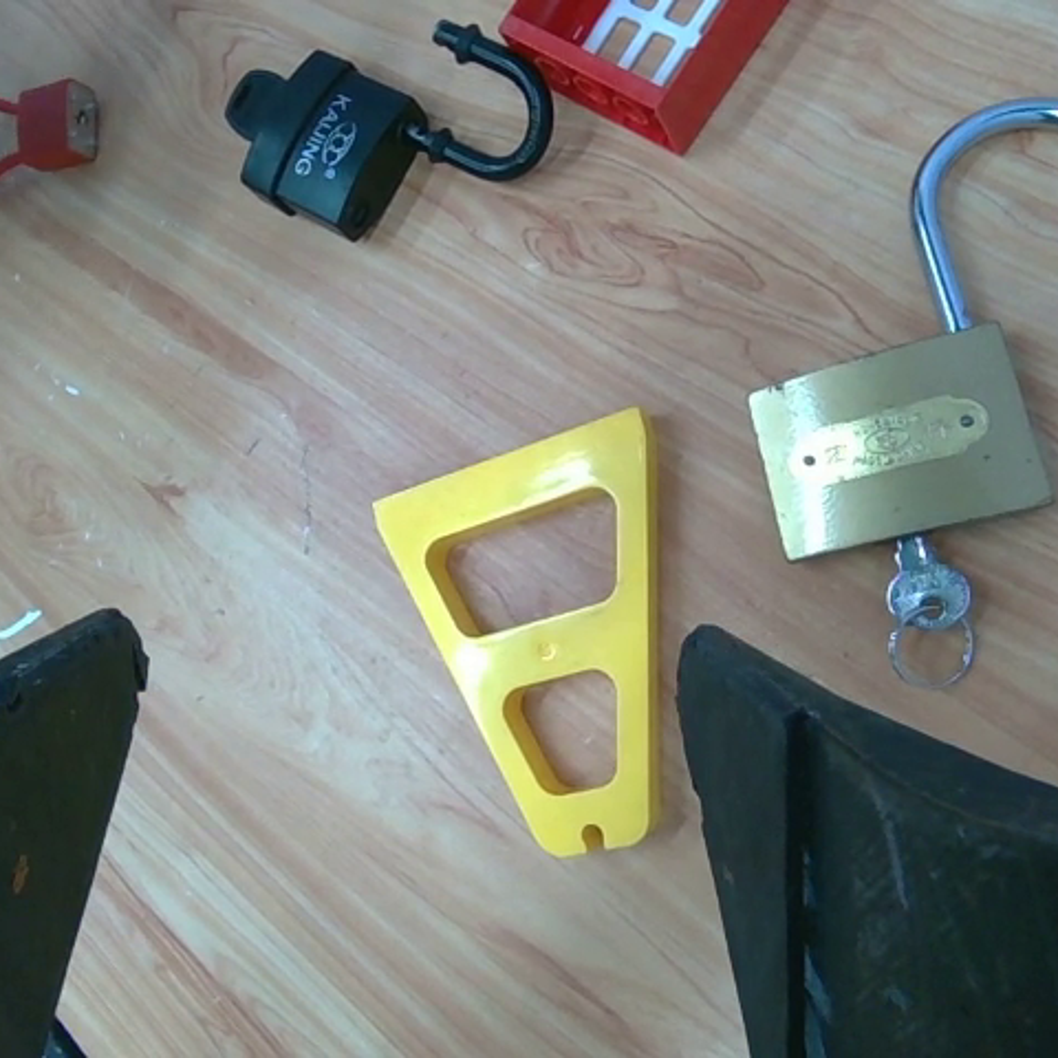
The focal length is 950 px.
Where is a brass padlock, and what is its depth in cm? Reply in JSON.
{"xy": [898, 452], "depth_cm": 25.0}
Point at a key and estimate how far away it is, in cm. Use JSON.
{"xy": [920, 591], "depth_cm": 25.1}
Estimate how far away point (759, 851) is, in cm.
10.8
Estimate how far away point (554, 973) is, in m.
0.294
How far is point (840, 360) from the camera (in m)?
0.275
